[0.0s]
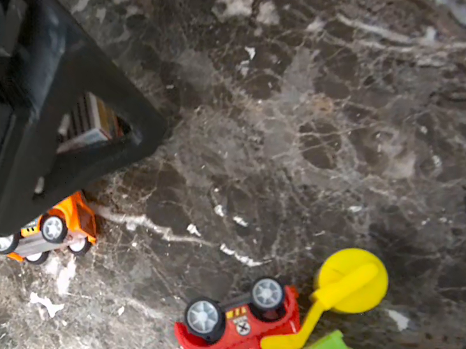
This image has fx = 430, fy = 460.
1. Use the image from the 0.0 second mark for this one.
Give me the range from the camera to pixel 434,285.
About 17.6 cm.
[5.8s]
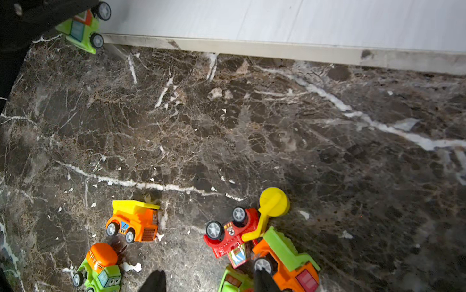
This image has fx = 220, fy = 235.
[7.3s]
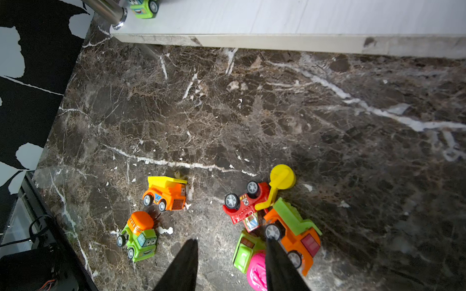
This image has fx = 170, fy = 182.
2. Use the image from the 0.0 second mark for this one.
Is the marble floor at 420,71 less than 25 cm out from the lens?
Yep.
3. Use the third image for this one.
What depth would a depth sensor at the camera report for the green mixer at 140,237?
About 19.9 cm.
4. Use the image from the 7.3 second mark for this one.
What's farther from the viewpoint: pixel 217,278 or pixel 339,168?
Pixel 217,278.
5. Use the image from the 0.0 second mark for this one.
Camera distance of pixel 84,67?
About 11.8 cm.
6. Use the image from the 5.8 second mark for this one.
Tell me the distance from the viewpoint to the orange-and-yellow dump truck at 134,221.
About 19.5 cm.
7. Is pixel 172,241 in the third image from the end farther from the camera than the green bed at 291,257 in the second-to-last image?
Yep.
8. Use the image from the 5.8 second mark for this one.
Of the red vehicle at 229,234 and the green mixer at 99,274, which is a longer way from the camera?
The green mixer.
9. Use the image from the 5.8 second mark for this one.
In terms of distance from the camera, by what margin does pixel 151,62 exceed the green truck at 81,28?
About 10.0 cm.
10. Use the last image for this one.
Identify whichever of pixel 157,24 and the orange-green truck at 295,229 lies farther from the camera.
Pixel 157,24.
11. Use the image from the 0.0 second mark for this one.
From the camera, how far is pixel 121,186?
About 19.6 cm.
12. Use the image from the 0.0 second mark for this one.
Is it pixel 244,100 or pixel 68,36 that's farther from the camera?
Pixel 244,100.
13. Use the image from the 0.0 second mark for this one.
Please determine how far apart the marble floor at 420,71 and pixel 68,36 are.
About 13.8 cm.
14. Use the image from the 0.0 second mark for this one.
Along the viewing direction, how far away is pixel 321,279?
About 15.5 cm.
